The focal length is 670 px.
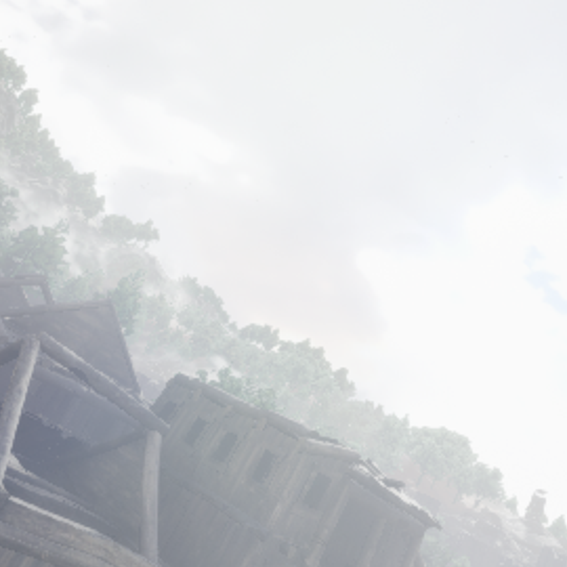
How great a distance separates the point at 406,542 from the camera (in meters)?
28.5

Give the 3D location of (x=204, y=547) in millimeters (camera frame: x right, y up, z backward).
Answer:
(-1927, -7594, -23098)

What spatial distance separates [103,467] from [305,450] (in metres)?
6.55

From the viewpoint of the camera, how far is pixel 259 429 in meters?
24.3

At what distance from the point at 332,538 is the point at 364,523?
150 cm

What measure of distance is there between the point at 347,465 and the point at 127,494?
6537 mm

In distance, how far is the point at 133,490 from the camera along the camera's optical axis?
22.5 metres

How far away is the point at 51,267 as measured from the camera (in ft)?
204

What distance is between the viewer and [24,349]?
21443 mm

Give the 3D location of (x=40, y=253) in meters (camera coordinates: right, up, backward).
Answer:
(-19.22, 3.37, -62.17)

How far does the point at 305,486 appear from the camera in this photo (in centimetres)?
2253

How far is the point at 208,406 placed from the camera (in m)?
27.2

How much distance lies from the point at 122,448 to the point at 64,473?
2.40 m

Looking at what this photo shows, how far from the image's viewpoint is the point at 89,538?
60.7 ft

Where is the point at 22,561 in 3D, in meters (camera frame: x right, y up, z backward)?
(-5.32, -5.77, -17.74)

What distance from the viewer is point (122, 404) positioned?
2331cm

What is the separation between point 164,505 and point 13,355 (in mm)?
7320

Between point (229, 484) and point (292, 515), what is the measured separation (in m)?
2.51
